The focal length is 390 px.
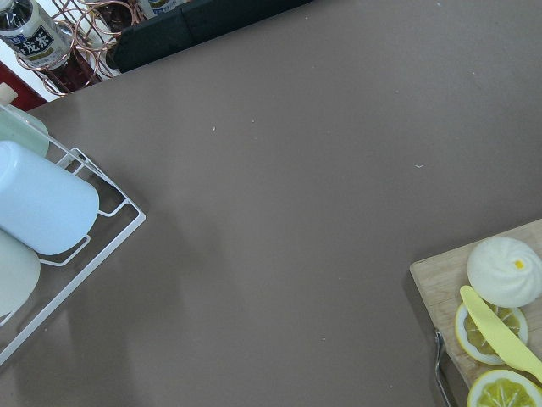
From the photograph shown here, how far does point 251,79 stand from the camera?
47.9 centimetres

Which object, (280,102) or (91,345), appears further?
(280,102)

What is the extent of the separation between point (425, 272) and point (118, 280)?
30.7 centimetres

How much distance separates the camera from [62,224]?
0.327 meters

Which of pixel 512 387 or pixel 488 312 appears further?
pixel 488 312

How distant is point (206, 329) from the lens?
0.386 metres

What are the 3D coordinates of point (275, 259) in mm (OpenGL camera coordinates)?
(4, -55, -399)

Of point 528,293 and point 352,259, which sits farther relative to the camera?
point 352,259

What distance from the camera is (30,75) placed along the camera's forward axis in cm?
55.6

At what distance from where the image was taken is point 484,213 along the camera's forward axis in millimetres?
384

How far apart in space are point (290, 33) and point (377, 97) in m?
0.142

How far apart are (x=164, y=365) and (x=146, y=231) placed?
14.0cm

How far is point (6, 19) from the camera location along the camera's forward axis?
455 millimetres

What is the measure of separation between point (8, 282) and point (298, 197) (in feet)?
0.894

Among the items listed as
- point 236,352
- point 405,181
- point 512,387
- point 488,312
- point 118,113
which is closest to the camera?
point 512,387

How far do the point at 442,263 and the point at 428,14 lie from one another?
30.6cm

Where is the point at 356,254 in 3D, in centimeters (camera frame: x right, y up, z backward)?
(8.4, -4.8, -38.9)

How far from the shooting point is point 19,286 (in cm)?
33.0

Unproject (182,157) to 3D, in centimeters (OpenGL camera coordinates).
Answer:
(-10.3, 5.6, -45.6)

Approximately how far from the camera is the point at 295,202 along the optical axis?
41.7 centimetres

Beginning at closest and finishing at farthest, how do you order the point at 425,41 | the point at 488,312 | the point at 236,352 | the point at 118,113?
the point at 488,312
the point at 236,352
the point at 425,41
the point at 118,113

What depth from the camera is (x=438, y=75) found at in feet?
1.452

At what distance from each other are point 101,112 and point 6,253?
0.240 m
